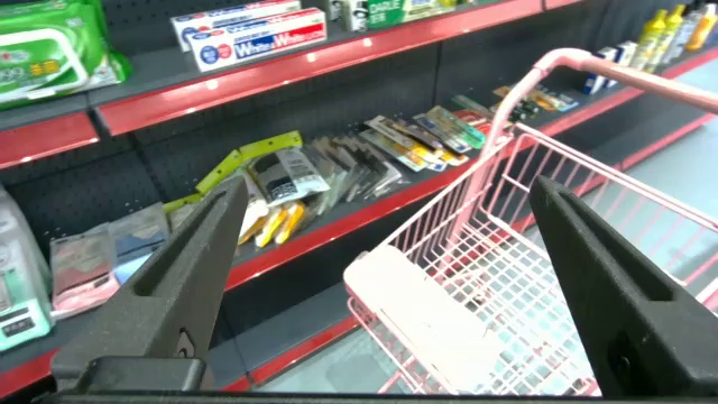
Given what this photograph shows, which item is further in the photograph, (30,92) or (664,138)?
(664,138)

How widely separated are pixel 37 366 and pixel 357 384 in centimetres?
76.9

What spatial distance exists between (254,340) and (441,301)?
80.0 cm

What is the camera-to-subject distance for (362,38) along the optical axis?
642mm

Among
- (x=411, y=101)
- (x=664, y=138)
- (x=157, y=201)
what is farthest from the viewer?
(x=664, y=138)

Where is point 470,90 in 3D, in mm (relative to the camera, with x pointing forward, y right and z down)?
(1275, 408, -391)

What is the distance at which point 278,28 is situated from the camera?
0.590 m

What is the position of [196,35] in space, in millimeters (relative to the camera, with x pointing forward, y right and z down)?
(550, -234, -251)

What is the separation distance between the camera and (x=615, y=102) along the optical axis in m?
1.232

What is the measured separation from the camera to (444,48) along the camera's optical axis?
111.6 cm

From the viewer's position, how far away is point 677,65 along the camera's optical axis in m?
1.328

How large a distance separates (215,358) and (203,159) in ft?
1.888

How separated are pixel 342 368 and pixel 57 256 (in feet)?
2.629

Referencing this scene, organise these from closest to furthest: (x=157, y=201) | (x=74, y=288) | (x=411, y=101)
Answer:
(x=74, y=288)
(x=157, y=201)
(x=411, y=101)

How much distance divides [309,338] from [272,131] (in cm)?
60.8

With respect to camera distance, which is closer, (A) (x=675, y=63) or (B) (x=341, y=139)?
(B) (x=341, y=139)

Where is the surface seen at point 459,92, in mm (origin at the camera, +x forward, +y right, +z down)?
(1257, 363, -377)

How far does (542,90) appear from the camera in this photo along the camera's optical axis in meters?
1.241

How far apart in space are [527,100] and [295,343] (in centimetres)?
106.7

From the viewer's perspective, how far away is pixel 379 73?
1.053 m

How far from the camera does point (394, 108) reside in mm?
1156

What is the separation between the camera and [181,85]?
1.788 ft

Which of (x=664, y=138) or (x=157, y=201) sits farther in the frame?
(x=664, y=138)
